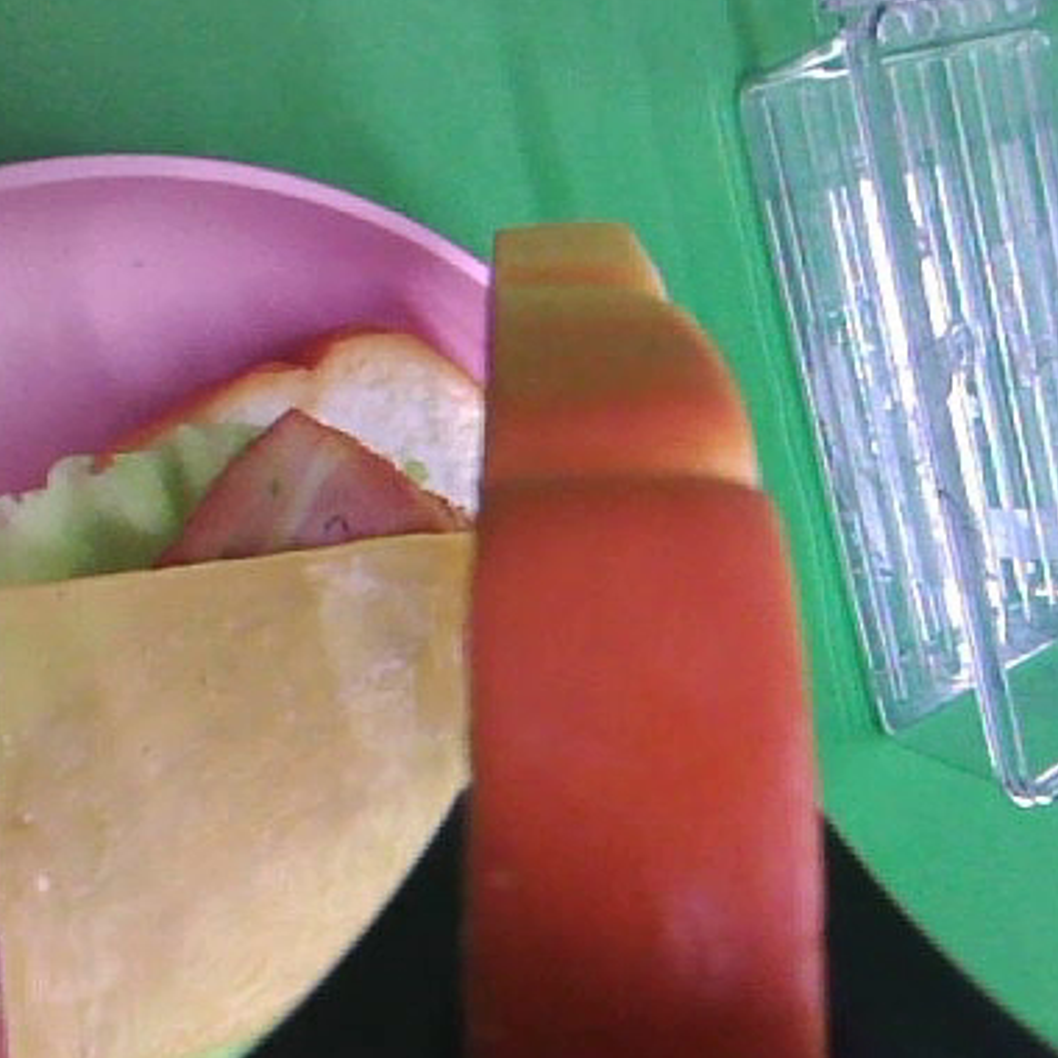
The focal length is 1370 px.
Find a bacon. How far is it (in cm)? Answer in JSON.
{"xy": [304, 488], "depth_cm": 23.4}
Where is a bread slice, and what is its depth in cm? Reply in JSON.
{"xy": [380, 385], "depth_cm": 25.2}
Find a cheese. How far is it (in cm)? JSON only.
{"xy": [229, 739], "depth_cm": 22.6}
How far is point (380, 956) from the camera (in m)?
0.088
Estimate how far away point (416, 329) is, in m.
0.259
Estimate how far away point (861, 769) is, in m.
0.363
